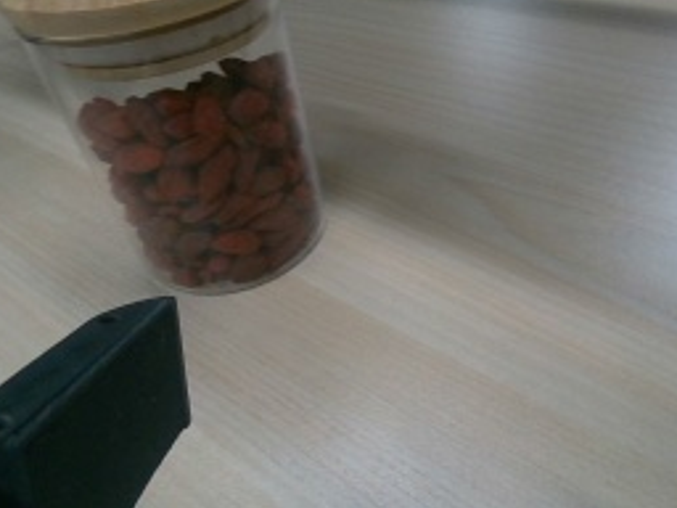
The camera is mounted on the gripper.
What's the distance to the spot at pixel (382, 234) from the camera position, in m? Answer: 0.294
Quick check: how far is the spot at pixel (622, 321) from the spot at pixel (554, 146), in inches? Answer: 5.5
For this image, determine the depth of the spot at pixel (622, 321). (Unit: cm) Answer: 22.6
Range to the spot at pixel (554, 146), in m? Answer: 0.332
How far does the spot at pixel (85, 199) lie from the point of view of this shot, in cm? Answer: 33.9
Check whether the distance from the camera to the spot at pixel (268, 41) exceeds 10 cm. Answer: Yes.
